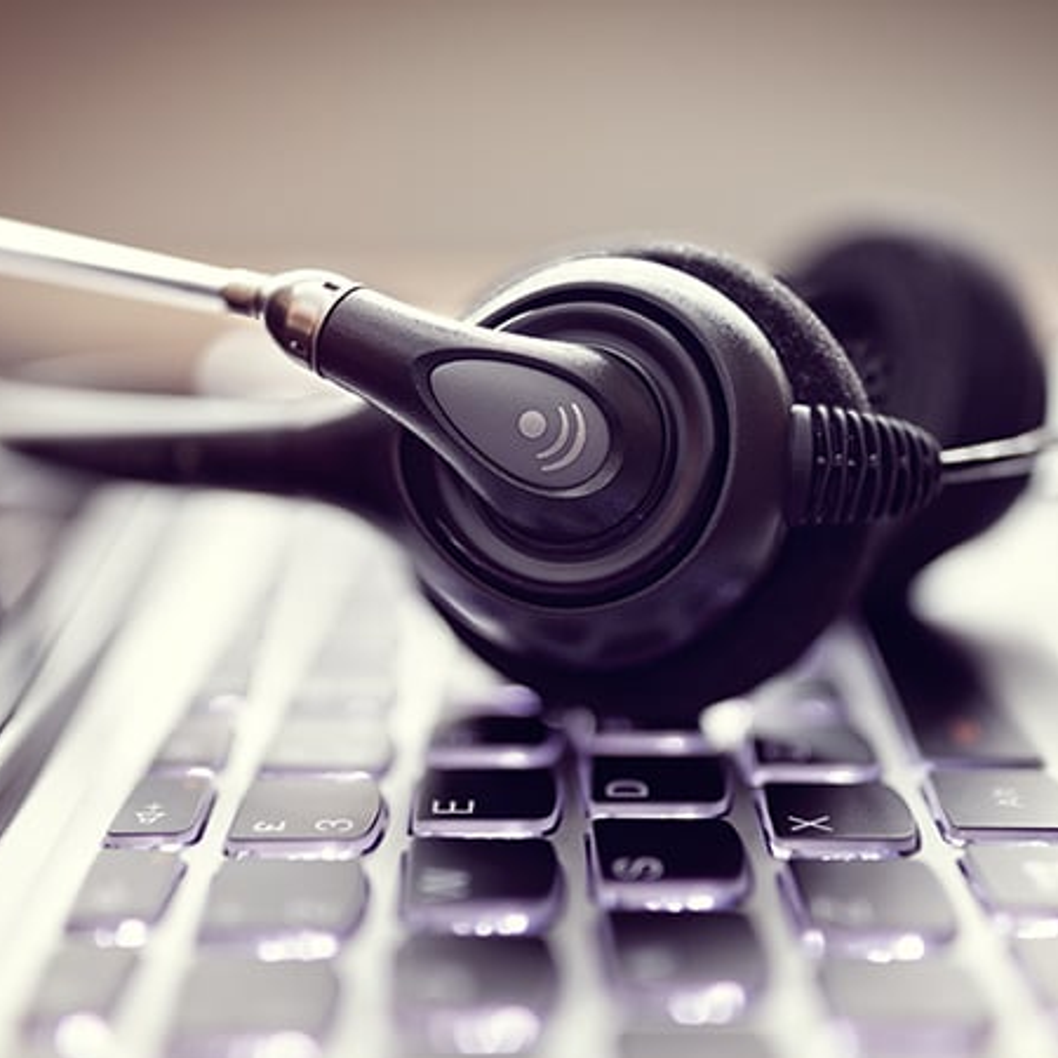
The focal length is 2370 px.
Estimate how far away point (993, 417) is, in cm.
32.0
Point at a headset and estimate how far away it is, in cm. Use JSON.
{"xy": [596, 440], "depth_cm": 26.8}
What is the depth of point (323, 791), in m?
0.277
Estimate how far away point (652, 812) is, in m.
0.275
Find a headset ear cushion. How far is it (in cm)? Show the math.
Pixel: (929, 370)
Opposite edges: (892, 233), (972, 534)
Apparent size = √((972 − 892)² + (534 − 233)²) = 311 px
Physical size ≈ 4.3 cm
Depth = focal length × physical size / apparent size = 2370 × 4.3 / 311 = 32.8 cm
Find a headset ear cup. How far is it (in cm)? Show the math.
Pixel: (793, 570)
Opposite edges: (675, 720), (807, 311)
Apparent size = √((807 − 675)² + (720 − 311)²) = 430 px
Physical size ≈ 5.1 cm
Depth = focal length × physical size / apparent size = 2370 × 5.1 / 430 = 28.1 cm
